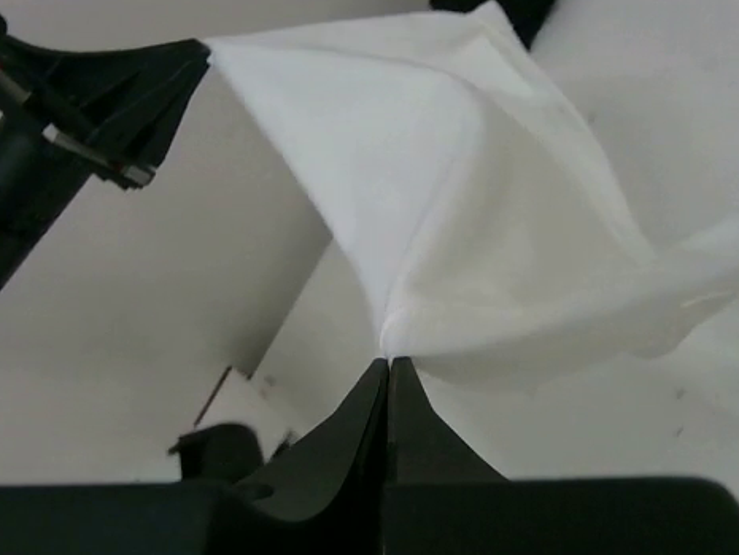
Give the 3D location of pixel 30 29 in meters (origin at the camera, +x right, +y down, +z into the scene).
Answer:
(-0.354, -0.260, 0.680)

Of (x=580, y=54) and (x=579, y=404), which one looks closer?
(x=579, y=404)

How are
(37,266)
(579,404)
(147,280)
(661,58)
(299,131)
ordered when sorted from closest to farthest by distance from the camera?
(299,131), (579,404), (661,58), (37,266), (147,280)

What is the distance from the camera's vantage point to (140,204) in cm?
77.9

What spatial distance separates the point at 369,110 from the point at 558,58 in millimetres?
462

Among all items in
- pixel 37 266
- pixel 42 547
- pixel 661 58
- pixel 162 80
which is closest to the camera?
pixel 42 547

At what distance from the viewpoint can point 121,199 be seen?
0.765m

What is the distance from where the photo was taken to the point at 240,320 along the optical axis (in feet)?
2.896

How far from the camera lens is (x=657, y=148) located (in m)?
0.521

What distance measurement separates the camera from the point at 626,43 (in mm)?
605

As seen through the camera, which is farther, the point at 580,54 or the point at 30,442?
the point at 30,442

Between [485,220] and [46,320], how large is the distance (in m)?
0.656

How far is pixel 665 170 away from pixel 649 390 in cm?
19.0

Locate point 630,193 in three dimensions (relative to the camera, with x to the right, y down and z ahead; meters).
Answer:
(0.222, -0.072, 0.519)

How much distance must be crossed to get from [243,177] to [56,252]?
242 mm

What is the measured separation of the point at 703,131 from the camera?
49.3cm

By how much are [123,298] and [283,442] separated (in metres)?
0.274

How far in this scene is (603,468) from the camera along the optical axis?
0.428 metres

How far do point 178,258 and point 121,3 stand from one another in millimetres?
301

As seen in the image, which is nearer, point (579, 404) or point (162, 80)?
point (162, 80)

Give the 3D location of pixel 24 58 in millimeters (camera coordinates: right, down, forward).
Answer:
(-199, -127, 376)

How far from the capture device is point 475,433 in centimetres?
52.3

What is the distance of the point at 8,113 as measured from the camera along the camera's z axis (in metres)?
0.363
